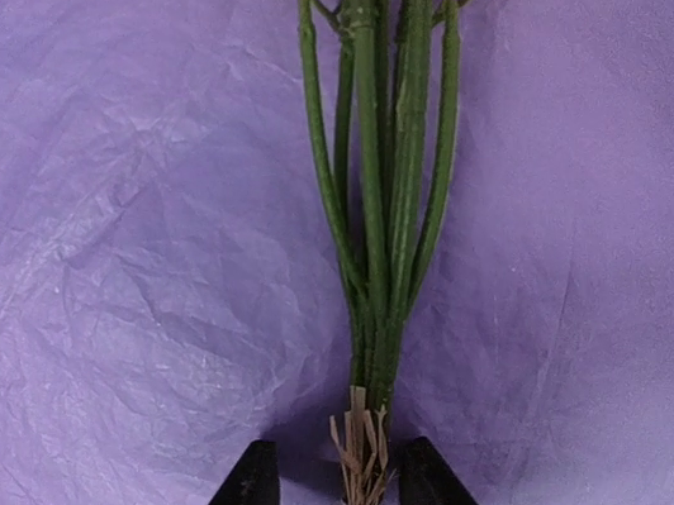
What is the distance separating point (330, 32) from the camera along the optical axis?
0.08m

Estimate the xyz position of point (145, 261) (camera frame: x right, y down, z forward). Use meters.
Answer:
(-0.044, 0.002, 0.092)

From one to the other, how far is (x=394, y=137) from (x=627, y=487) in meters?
0.13

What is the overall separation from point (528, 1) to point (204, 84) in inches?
3.05

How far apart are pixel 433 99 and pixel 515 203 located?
0.03 meters

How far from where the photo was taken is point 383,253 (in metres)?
0.08

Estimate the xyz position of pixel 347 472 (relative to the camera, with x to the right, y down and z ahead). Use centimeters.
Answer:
(0.3, 5.0, 8.9)

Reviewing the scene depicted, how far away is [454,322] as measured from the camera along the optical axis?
0.304ft

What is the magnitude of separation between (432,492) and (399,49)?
0.275 feet

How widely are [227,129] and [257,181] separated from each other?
0.043 feet

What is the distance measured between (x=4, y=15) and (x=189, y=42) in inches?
2.56

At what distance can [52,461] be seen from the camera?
10.3cm

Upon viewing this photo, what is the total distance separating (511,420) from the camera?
0.10 metres

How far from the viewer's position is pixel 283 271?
0.09 metres

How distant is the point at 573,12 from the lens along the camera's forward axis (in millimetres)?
82

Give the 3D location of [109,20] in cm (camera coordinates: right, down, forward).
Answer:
(-5.6, -5.6, 8.5)

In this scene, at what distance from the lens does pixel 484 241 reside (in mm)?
90

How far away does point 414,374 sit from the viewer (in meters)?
0.10
